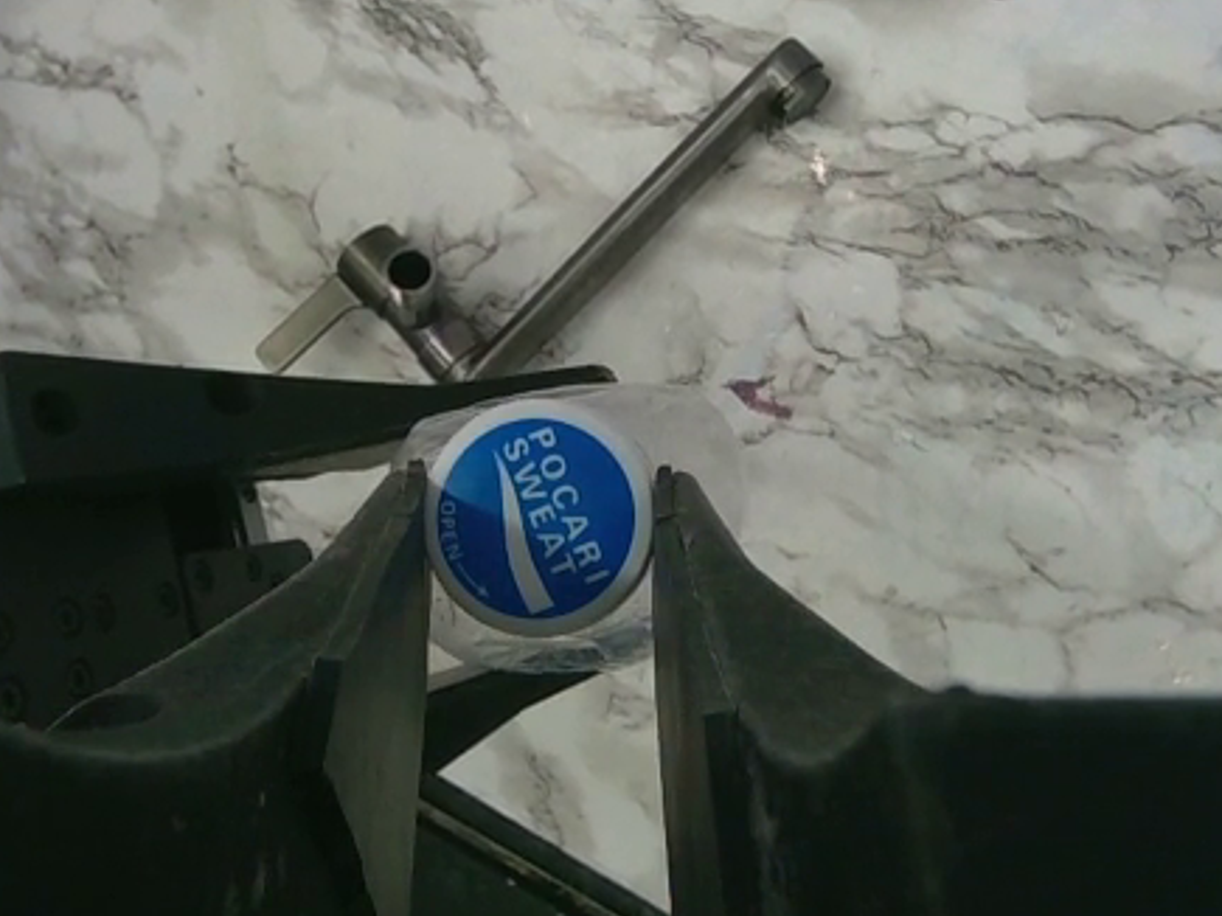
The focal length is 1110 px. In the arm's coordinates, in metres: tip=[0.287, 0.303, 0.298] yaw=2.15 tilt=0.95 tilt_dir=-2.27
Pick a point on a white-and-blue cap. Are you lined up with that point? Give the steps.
White-and-blue cap: at (537, 509)
Spot straight below the gripper: (552, 497)
Gap right in the image ≈ 0.002 m
Gap up in the image ≈ 0.000 m
Image right, in the arm's axes = (cos(yaw), sin(yaw)) = (cos(2.15), sin(2.15)) = (-0.547, 0.837)
Image up, in the arm's axes = (-sin(yaw), cos(yaw)) = (-0.837, -0.547)
Move = gap right × image right + gap up × image up = 0.002 × (-0.547, 0.837) + 0.000 × (-0.837, -0.547) = (-0.001, 0.002) m
Goal = tip + move = (0.287, 0.303) + (-0.001, 0.002) = (0.286, 0.305) m
Length of the move = √((-0.001)² + 0.002²) = 0.002 m
Lined up (within 0.02 m)? 0.002 < 0.02, so yes
